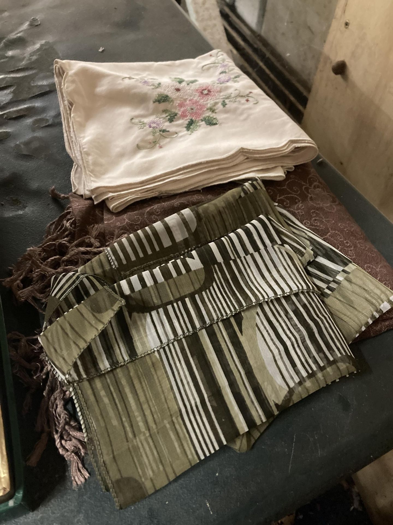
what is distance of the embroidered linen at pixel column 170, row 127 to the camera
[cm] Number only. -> 51
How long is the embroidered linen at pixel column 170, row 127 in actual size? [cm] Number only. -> 28
